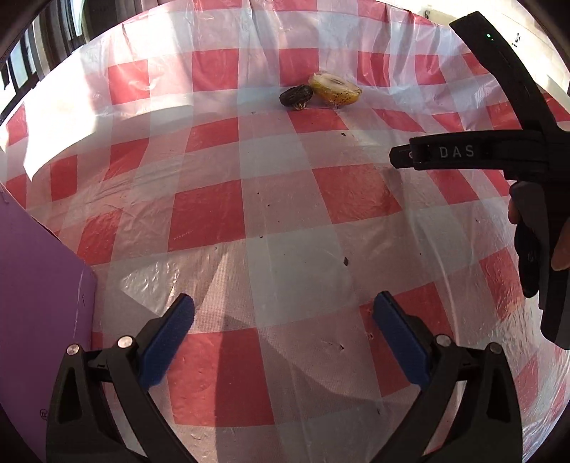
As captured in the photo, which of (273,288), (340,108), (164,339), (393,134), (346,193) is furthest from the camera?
(340,108)

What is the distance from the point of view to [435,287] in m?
0.115

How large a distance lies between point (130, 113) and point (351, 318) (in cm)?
31.9

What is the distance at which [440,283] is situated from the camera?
11.7cm

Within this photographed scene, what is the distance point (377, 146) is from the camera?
0.191 meters

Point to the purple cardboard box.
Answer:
(39,320)

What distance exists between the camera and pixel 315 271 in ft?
0.415

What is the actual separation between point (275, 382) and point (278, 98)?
29.0 cm

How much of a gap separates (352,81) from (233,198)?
0.827ft

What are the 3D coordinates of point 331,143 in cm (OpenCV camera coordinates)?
(4.5, -8.6, 19.2)

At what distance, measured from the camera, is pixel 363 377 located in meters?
0.093

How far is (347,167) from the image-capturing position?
17.3 cm

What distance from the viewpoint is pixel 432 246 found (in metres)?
0.131

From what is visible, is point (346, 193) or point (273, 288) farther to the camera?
point (346, 193)

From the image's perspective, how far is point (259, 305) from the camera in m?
0.117

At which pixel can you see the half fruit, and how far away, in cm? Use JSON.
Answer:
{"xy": [334, 88], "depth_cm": 20.5}

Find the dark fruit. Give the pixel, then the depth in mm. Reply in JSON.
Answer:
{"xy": [295, 95], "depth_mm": 210}

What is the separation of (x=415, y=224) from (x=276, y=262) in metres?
0.105

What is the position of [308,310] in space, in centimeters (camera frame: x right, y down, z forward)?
(1.3, 4.1, 11.4)

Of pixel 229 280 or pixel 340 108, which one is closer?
pixel 229 280
